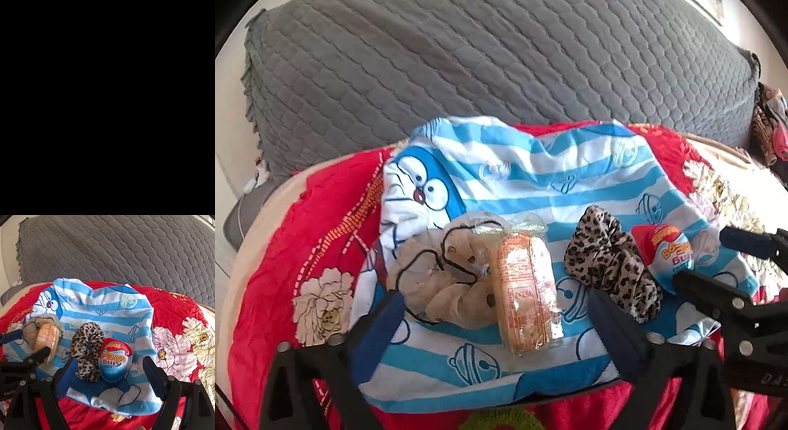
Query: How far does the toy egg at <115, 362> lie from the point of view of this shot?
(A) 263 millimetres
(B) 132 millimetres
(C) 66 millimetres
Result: B
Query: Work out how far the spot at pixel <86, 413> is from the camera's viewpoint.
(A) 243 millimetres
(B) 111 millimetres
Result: B
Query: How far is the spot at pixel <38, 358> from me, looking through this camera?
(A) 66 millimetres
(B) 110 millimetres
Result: B
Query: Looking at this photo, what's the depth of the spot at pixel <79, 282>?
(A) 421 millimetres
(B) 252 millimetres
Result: B
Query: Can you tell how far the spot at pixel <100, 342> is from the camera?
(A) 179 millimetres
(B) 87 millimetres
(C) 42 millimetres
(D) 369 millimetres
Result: A
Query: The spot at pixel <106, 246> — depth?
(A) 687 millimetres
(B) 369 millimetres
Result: B
